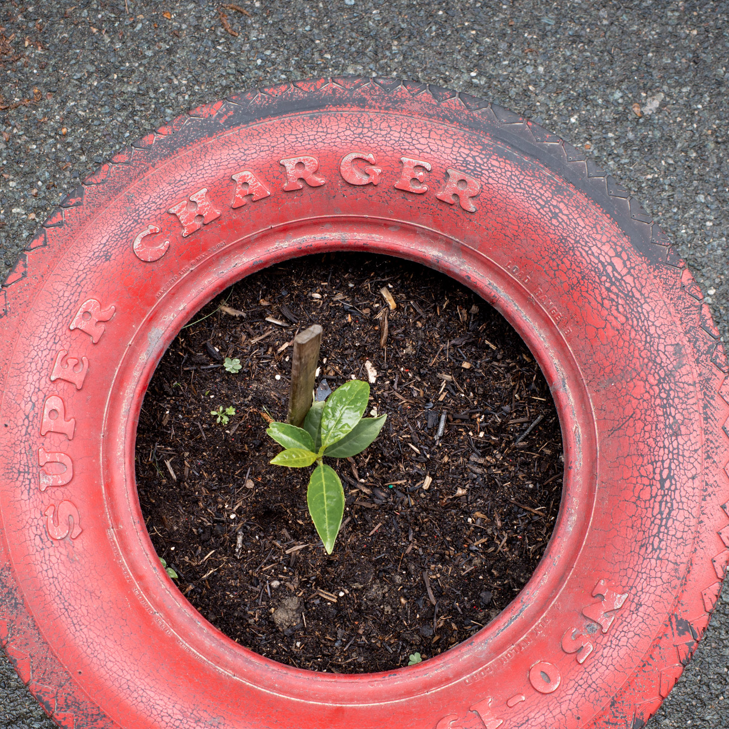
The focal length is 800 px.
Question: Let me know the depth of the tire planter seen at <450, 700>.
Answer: 0.731 metres

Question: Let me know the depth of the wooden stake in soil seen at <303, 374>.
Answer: 0.724 metres

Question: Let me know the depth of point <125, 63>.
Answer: 0.936 metres

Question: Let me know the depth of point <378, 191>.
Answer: 0.744 metres

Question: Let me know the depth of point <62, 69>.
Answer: 0.936 metres

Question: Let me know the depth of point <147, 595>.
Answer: 0.745 metres

